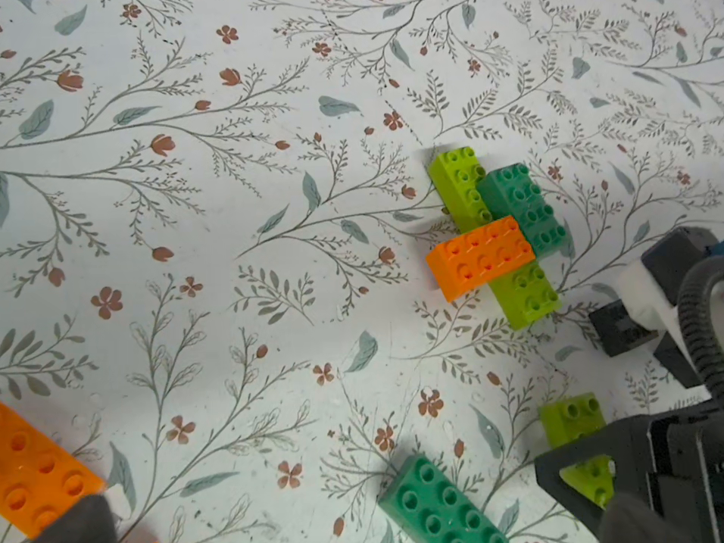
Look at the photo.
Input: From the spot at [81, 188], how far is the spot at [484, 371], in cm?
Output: 27.6cm
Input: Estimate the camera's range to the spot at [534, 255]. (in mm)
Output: 338mm
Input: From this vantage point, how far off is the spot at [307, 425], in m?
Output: 0.297m
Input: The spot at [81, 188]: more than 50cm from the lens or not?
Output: No
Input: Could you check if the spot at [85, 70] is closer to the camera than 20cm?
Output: No
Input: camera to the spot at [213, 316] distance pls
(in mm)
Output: 306mm
